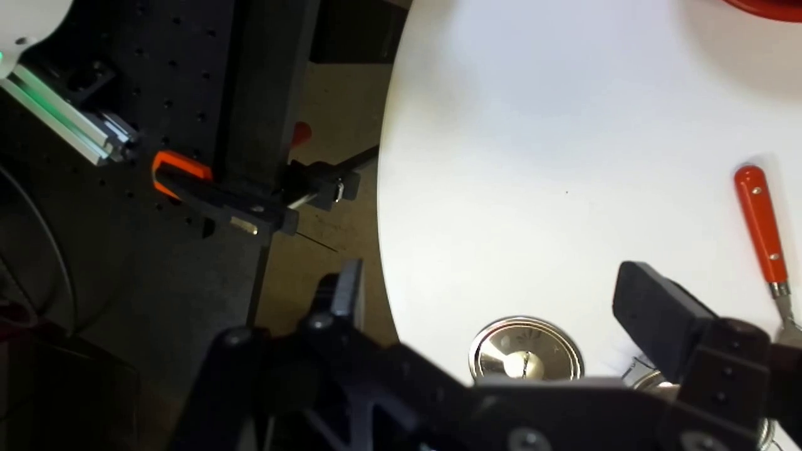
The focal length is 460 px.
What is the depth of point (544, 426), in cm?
7.9
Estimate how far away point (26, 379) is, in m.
1.892
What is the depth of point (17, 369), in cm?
185.0
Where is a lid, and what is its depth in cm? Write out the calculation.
Position in the image: (545, 341)
Edge pixels: (470, 347), (578, 348)
Size in the image = sqrt((578 - 470)^2 + (348 - 347)^2) = 108 px
True size ≈ 9.5 cm
Depth = focal length * true size / size in the image = 460 * 9.5 / 108 = 40.5 cm
